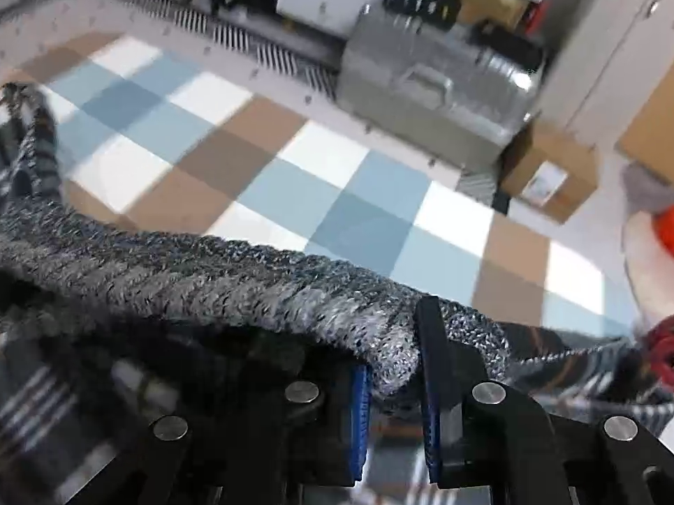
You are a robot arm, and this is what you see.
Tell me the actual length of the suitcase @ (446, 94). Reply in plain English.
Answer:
Best guess, 46.3 cm.
